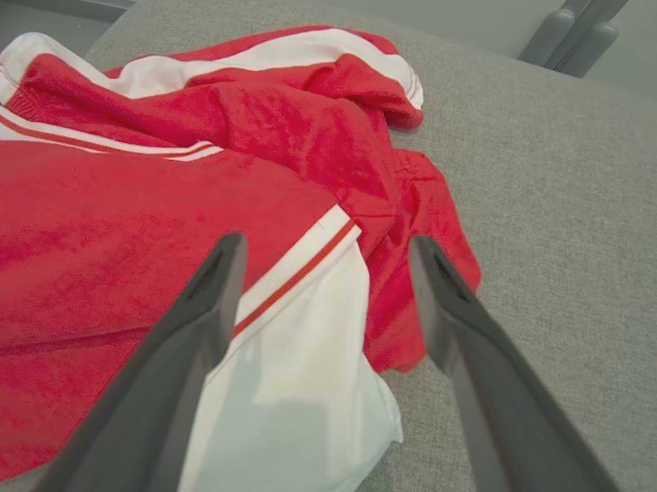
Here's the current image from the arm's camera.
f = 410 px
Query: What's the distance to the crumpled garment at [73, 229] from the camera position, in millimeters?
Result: 151 millimeters.
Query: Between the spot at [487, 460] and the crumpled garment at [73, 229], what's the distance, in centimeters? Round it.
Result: 15 centimeters.
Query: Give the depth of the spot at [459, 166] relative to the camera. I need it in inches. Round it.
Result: 11 inches.
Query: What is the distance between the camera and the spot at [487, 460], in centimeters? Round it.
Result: 6 centimeters.
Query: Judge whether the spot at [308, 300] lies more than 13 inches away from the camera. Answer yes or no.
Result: No.
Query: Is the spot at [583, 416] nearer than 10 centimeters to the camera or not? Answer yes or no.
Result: No.
